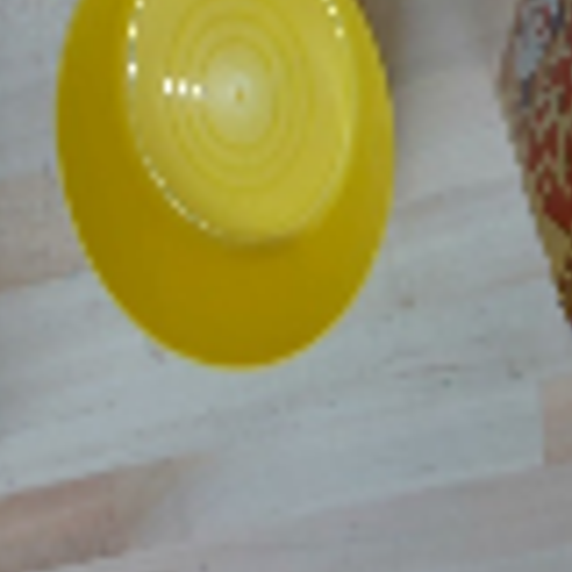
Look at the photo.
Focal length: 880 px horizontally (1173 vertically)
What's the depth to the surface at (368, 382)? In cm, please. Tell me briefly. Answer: That's 37.8 centimetres.
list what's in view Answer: A yellow dish and part of a patterned red and tan item on a pale wood surface.
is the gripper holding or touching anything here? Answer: No gripper visible, nothing seen being held.
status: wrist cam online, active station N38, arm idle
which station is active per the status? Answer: The active station is N38.
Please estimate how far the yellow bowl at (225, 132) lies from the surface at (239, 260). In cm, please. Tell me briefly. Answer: Around 3.8 centimetres.
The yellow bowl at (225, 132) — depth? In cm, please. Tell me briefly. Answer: 33.9 centimetres, roughly.
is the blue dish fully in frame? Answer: The dish is yellow, and its top is cut off.
